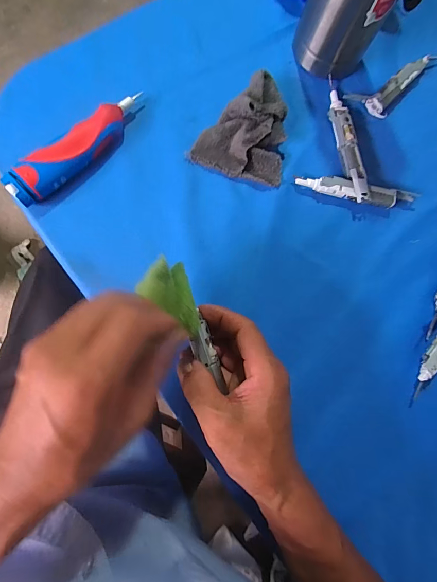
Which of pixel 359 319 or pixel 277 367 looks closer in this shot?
pixel 277 367

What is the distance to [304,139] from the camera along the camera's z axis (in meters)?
0.368

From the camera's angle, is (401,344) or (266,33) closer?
(401,344)

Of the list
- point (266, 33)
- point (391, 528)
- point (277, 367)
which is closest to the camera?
point (277, 367)

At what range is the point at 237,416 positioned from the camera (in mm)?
244

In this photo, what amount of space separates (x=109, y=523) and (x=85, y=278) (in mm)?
222

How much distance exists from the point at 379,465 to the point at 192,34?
1.583 feet

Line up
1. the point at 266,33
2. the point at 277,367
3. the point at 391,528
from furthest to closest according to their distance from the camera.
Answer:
the point at 266,33 > the point at 391,528 > the point at 277,367

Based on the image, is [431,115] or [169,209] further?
[431,115]

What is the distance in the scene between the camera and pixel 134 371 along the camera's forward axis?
0.678 ft

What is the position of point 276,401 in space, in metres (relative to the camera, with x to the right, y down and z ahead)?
(0.043, 0.081, 0.249)

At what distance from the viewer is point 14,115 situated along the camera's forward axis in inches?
13.07

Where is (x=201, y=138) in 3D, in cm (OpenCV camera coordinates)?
(-1.7, -15.5, 34.7)

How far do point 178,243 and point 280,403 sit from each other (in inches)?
7.11

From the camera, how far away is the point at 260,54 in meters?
0.376

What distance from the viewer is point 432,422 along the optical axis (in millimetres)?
340

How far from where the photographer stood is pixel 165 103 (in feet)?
1.176

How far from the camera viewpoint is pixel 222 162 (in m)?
0.349

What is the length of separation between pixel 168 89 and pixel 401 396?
397mm

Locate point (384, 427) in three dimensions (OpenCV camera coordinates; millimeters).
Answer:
(164, 135, 335)

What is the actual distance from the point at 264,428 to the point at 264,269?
15.5cm

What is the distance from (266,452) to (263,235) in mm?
200

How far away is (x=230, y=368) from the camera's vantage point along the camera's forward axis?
0.305m
